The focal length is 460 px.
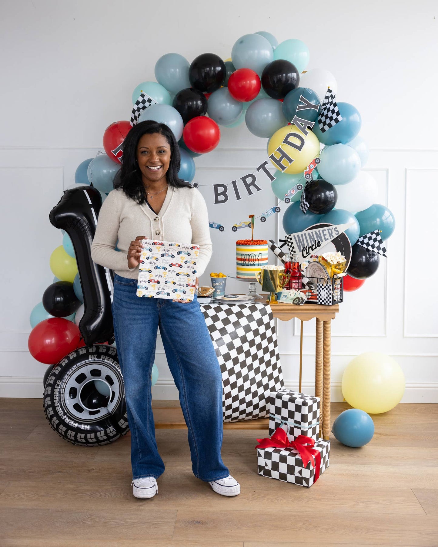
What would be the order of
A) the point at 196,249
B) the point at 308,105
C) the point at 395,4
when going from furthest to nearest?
the point at 395,4 > the point at 308,105 > the point at 196,249

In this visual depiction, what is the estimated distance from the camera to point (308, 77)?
233 centimetres

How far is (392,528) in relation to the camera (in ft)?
5.54

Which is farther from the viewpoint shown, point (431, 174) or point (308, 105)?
point (431, 174)

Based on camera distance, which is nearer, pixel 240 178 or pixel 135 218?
pixel 135 218

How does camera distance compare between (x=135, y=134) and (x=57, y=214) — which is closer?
(x=135, y=134)

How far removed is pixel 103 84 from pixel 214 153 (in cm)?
78

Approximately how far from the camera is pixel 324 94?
2309 mm

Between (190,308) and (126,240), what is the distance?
1.18ft

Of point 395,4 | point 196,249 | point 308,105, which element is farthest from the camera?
point 395,4

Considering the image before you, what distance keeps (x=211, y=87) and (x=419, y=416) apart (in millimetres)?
2153

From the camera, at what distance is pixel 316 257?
2248 mm

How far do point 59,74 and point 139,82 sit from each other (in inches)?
18.9

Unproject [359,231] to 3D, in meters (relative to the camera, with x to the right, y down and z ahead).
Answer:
(0.74, -0.22, 2.42)

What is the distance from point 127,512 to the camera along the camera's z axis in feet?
5.84

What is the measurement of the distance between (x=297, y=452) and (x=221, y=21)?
7.76 feet

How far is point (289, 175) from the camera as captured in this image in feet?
7.85

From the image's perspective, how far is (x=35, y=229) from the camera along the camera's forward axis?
288 centimetres

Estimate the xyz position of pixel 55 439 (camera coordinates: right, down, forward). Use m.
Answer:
(-0.85, 0.86, 2.41)

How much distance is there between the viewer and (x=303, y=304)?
2285 millimetres

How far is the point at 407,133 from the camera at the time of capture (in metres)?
2.76

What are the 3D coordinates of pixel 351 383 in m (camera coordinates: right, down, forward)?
(0.76, 0.63, 2.65)

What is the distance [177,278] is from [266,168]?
980 mm
